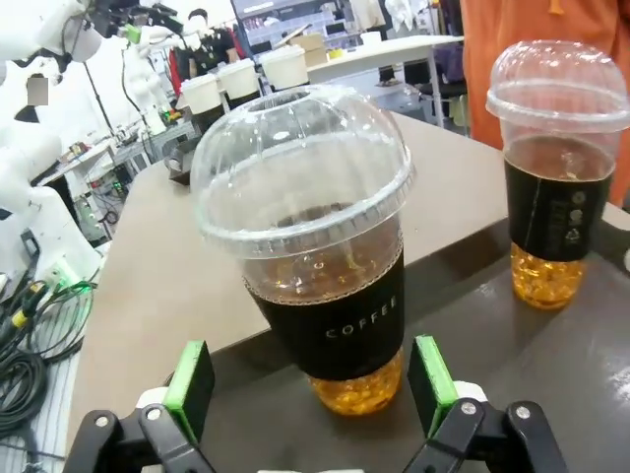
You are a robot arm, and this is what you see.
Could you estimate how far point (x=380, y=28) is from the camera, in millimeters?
4427 mm
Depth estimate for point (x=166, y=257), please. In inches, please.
17.6 in
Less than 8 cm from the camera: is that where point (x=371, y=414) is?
no
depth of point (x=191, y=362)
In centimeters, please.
11.9 cm
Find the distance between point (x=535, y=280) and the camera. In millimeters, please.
215 mm
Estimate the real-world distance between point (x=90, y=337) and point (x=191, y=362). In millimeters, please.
321 mm
